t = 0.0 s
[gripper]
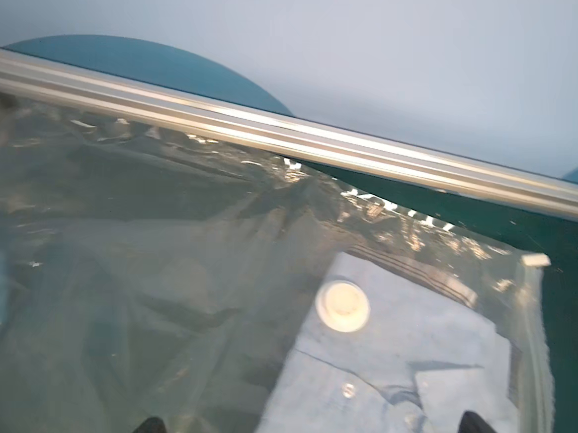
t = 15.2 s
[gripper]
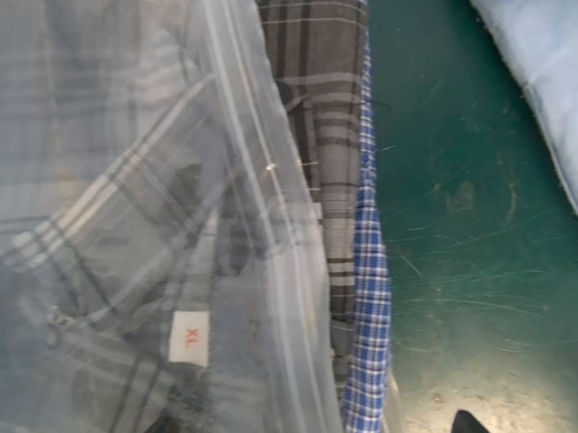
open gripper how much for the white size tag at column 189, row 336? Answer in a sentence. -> The white size tag at column 189, row 336 is roughly 0.016m across.
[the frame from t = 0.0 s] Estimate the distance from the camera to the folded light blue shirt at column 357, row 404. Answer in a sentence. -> The camera's distance to the folded light blue shirt at column 357, row 404 comes out to 0.286m.
